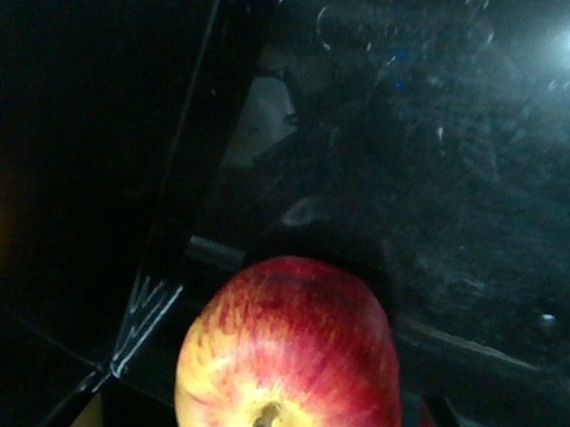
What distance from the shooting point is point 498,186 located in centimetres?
17.8

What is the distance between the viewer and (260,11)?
0.177m

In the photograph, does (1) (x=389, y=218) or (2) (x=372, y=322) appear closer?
(2) (x=372, y=322)

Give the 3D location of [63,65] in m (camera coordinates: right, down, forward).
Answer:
(-0.050, -0.033, 0.122)

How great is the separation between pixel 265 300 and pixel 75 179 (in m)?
0.063

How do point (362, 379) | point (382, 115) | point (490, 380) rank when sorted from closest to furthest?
point (362, 379) → point (382, 115) → point (490, 380)

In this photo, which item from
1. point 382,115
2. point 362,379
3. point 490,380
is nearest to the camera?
point 362,379

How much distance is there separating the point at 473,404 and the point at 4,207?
17.8 centimetres

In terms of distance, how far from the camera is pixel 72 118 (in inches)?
5.28

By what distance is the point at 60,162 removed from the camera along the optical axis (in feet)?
0.450

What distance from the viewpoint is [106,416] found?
229 mm

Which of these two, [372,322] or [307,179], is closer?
[372,322]

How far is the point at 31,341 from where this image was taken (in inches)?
6.43

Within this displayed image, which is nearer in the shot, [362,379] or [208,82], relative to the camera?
[362,379]

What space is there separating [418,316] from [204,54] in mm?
122

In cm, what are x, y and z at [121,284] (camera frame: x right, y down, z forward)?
(-6.3, 2.8, 20.8)

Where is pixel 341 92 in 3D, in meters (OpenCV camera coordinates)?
(0.019, -0.041, 0.180)

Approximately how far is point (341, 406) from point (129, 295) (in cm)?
11.2

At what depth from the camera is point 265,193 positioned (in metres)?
0.198

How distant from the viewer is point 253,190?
0.199 m

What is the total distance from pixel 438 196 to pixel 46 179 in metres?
0.123

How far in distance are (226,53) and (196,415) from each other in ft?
0.383

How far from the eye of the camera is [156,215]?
0.688 feet
